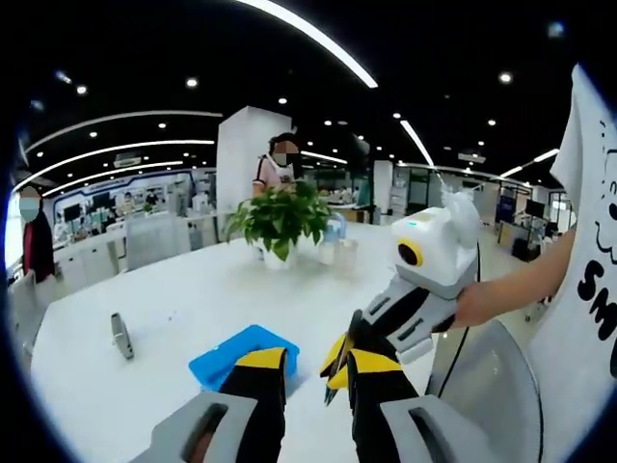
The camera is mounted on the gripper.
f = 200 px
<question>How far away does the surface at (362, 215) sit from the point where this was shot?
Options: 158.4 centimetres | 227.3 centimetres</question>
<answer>227.3 centimetres</answer>
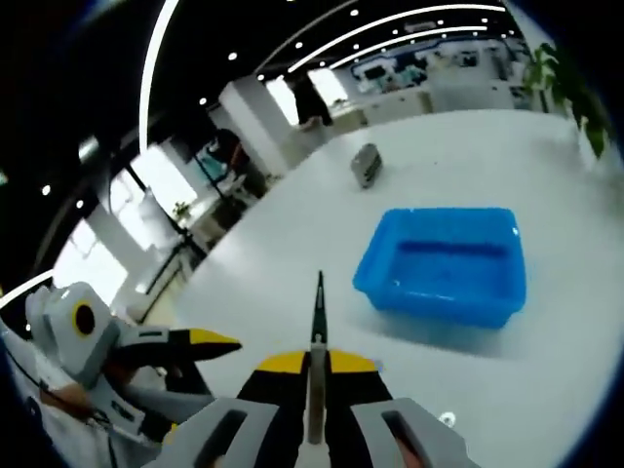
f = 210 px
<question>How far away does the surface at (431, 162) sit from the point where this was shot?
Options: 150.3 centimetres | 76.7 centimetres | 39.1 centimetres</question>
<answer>39.1 centimetres</answer>
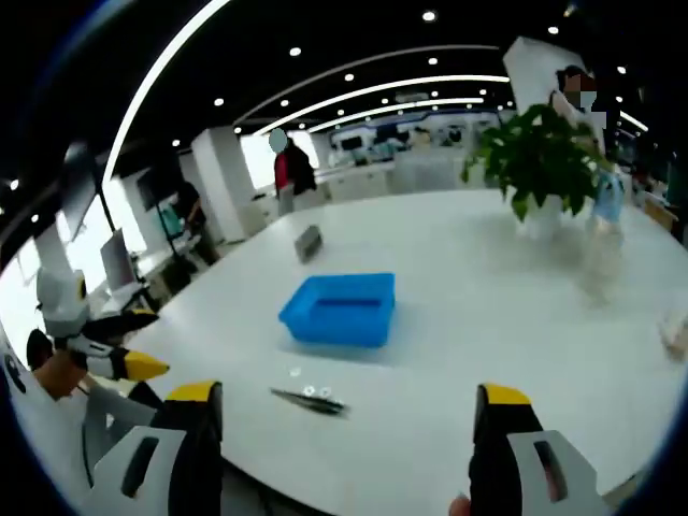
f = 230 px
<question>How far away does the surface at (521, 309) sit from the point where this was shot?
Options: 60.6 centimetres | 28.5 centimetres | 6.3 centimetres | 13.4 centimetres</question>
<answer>28.5 centimetres</answer>
